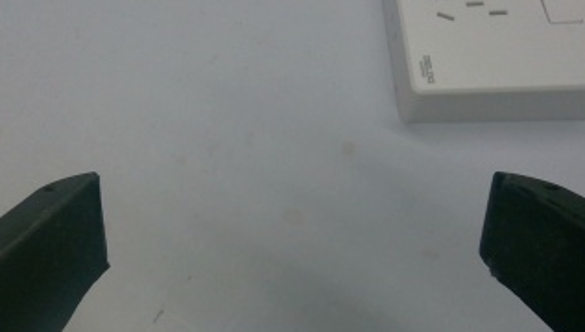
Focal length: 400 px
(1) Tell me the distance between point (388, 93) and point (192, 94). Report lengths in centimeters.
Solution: 10.1 cm
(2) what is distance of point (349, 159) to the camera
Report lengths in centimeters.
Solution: 19.1 cm
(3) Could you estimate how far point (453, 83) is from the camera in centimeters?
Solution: 17.8 cm
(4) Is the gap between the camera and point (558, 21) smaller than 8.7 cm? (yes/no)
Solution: no
